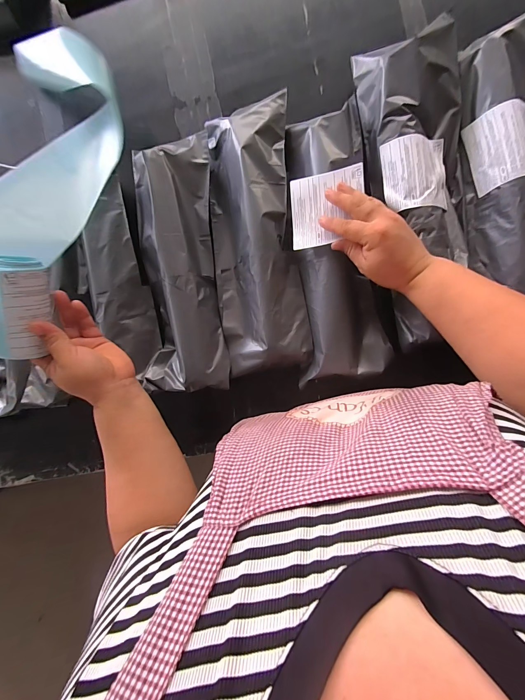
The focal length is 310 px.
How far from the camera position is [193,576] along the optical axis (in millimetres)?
210

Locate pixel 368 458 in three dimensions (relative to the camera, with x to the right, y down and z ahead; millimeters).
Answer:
(83, 85, 239)

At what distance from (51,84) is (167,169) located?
25.7 cm

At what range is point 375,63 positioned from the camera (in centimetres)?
42.5

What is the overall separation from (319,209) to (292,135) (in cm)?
13.2

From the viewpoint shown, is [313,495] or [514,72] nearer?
[313,495]

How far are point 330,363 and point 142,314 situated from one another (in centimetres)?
31.0

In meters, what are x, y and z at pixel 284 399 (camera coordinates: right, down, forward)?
(0.036, 0.080, 0.495)

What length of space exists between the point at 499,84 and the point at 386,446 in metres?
0.484

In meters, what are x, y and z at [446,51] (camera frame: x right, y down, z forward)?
(0.242, -0.393, 0.404)

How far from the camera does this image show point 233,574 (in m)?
0.203

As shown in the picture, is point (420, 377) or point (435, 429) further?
point (420, 377)

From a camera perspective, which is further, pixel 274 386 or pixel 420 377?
pixel 274 386

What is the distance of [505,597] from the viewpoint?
0.495ft

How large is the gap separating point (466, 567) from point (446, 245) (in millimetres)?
374

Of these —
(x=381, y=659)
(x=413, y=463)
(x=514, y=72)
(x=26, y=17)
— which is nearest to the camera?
(x=381, y=659)

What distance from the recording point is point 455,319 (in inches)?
13.43

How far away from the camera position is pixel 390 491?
0.210 meters

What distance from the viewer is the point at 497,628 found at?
0.142 metres

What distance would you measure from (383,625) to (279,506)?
91mm

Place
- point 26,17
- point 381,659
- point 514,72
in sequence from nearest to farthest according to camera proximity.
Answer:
1. point 381,659
2. point 514,72
3. point 26,17

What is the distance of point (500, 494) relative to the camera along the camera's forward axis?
0.185 m

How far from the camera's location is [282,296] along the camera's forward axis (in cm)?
44.5
